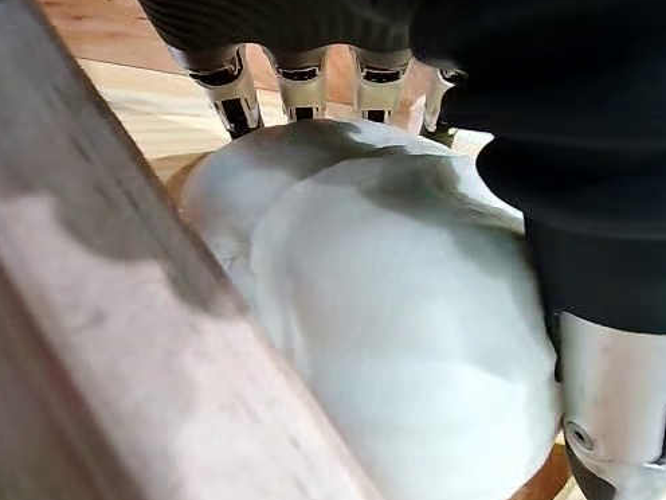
depth from camera for the cabbage seen at (407, 329)
Answer: About 5.8 cm
How far into the scene is the spot at pixel (94, 328), counting from the camera?
Answer: About 4.8 cm
depth of the spot at pixel (360, 289)
Answer: About 6.0 cm
Could you estimate how far the spot at pixel (583, 411) is from the camera?
Answer: About 6.5 cm
depth from camera for the spot at pixel (528, 296)
Answer: About 6.3 cm
